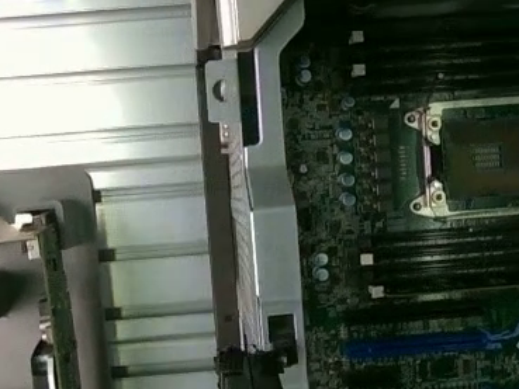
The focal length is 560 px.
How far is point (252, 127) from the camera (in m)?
0.218
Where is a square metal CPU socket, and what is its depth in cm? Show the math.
Location: (487, 153)
Edge pixels: (477, 100), (485, 215)
Size in pixels = sqrt((485 - 477)^2 + (215 - 100)^2) = 115 px
True size: about 7.4 cm
Distance = focal length * true size / size in pixels = 560 * 7.4 / 115 = 36.0 cm
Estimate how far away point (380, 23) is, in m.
0.346
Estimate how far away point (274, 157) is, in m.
0.218
